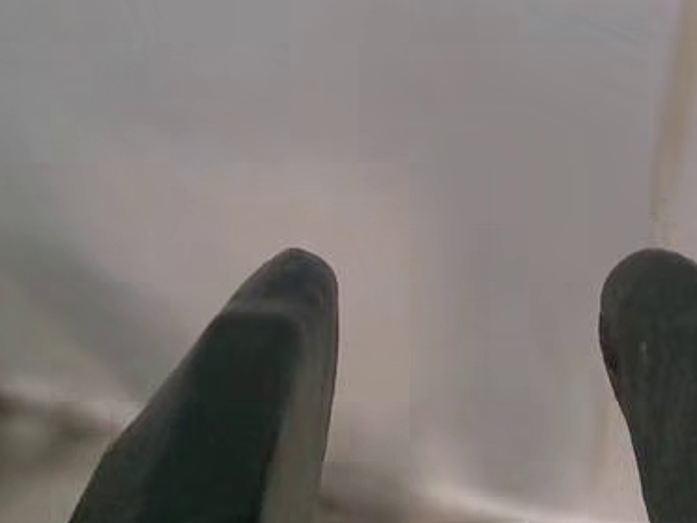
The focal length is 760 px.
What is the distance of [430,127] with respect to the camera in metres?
0.241

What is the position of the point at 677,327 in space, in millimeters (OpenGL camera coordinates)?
(35, -7, -78)

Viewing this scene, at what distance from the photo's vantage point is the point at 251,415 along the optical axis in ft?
0.211

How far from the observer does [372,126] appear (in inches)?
9.81

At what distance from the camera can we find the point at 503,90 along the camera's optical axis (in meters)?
0.217

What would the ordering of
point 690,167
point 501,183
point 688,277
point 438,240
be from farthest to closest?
point 438,240 → point 501,183 → point 690,167 → point 688,277

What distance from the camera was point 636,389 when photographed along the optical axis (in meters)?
0.085

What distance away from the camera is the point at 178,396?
0.067 m

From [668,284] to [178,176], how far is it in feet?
0.835

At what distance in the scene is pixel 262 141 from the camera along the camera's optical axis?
27.5 cm

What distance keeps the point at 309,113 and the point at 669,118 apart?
11.5 centimetres

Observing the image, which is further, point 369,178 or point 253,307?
point 369,178

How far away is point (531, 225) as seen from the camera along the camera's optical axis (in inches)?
10.44

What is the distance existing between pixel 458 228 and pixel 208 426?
0.740 feet

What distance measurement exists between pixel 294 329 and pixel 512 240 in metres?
0.212

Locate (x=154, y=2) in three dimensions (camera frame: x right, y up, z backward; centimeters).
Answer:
(-5.9, 8.0, -23.3)

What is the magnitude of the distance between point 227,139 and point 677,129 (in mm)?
157

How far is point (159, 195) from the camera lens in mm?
331

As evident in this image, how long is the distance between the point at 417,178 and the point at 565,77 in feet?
0.239

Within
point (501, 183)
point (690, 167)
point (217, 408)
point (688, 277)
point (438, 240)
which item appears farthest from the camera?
point (438, 240)

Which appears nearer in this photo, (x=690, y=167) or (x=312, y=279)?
(x=312, y=279)

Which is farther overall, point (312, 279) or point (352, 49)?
point (352, 49)

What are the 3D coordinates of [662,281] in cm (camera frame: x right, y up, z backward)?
(3.8, -0.2, -8.8)
